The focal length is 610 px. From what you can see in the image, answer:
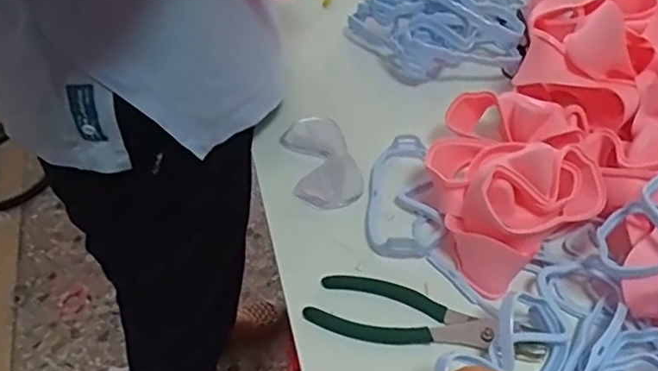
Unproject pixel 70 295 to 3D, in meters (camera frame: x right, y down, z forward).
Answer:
(-0.642, 0.275, 1.524)

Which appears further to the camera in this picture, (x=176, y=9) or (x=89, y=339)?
(x=89, y=339)

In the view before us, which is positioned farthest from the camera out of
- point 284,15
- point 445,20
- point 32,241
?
point 32,241

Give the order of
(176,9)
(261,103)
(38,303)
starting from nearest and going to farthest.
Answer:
1. (176,9)
2. (261,103)
3. (38,303)

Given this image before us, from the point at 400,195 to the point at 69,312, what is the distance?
3.830ft

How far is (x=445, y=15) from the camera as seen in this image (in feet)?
2.60

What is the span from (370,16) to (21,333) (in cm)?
113.0

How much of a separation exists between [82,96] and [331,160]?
10.24 inches

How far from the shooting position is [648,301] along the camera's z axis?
1.597 ft

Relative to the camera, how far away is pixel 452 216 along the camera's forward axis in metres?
0.56

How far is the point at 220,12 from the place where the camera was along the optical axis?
0.59 m

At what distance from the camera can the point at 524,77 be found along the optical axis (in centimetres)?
68.5

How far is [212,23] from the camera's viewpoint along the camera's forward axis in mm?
586

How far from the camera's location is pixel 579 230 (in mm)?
576

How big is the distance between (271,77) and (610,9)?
1.182 feet

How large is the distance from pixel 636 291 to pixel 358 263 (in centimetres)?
24.5

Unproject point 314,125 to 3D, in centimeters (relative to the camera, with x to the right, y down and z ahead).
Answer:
(-1.7, -7.0, 72.0)

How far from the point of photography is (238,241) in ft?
2.51

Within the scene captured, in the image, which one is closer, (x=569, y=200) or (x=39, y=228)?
(x=569, y=200)

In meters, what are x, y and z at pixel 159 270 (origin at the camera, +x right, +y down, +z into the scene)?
(-0.202, 0.102, 0.731)

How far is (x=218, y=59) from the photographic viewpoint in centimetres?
60.8

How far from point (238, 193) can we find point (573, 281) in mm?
377

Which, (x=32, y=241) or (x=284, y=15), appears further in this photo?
(x=32, y=241)
